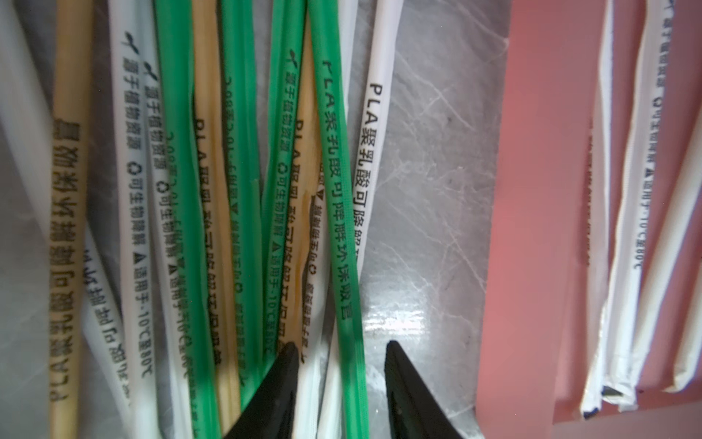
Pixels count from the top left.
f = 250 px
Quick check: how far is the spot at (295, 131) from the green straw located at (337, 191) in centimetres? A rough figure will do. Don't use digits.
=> Three centimetres.
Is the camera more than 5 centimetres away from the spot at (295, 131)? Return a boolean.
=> True
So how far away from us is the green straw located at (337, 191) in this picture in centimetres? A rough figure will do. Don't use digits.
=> Nine centimetres.
